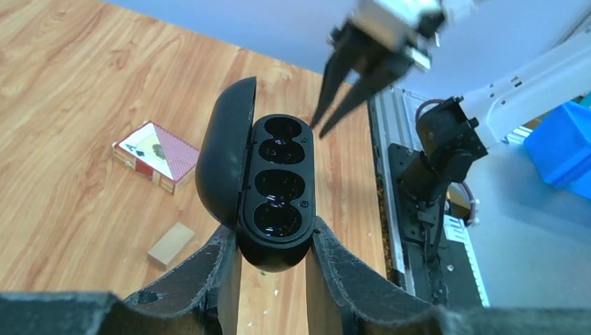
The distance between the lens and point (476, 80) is 811 mm.
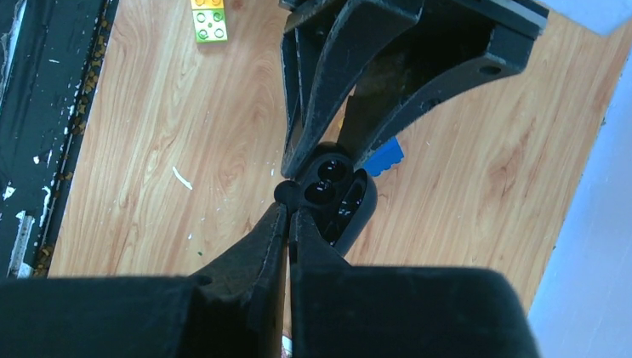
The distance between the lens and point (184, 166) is 419 mm.
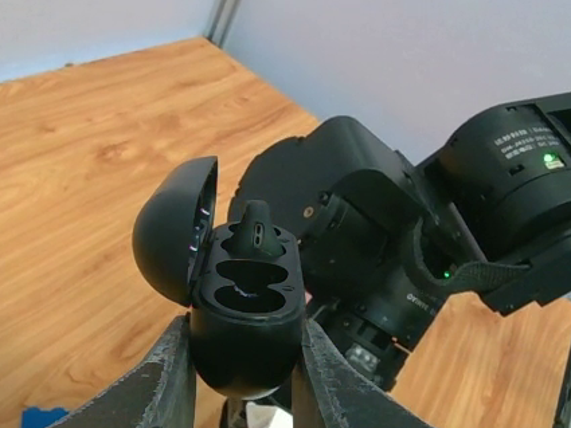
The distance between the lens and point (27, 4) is 640 mm.
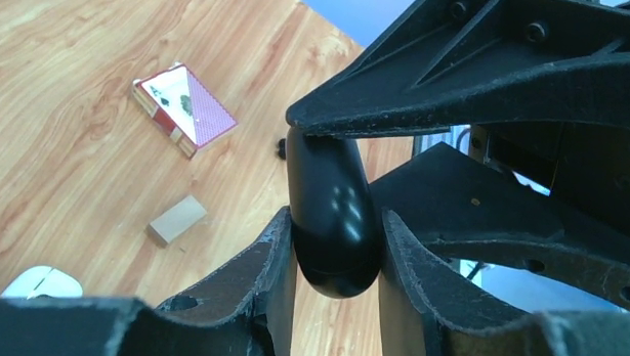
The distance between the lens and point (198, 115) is 466 mm.
